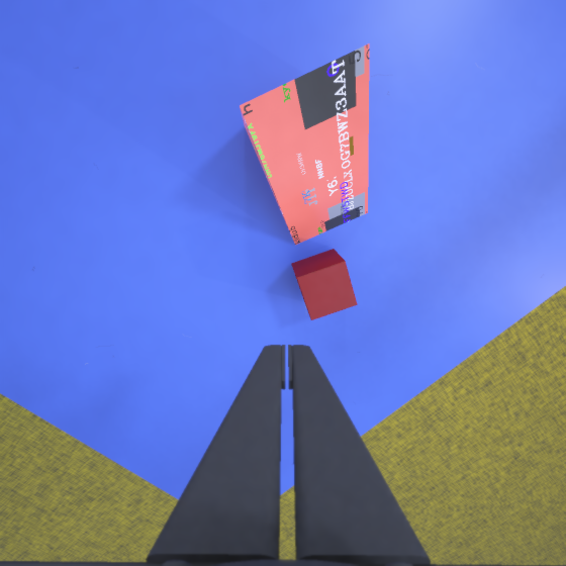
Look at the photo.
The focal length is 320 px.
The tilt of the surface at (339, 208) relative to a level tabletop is 43 degrees.
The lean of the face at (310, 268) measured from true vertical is 1 degree.
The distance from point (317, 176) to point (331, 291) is 9 cm.
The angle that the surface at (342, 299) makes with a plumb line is 90 degrees.
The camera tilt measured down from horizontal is 69 degrees.
